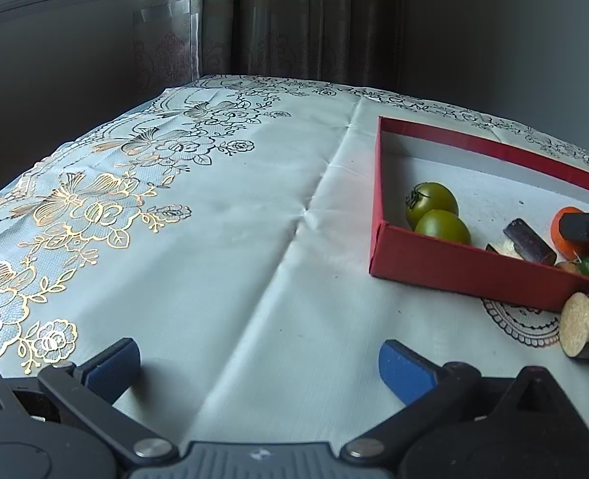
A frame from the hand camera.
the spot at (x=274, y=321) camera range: 0.170 metres
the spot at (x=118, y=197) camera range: 0.251 metres
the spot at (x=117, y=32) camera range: 0.611 metres
